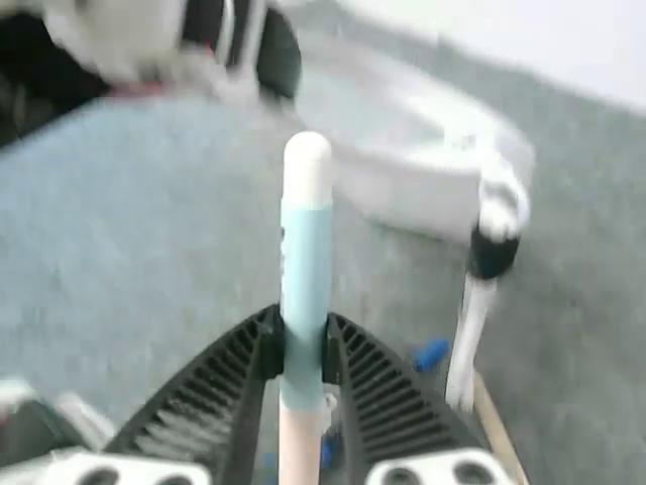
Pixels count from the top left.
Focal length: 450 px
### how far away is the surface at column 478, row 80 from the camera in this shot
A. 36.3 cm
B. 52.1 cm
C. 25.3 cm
B

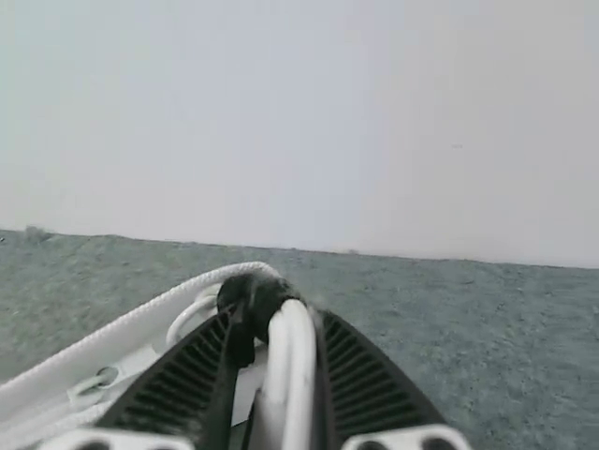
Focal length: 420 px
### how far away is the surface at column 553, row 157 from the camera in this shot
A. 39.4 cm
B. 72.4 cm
A

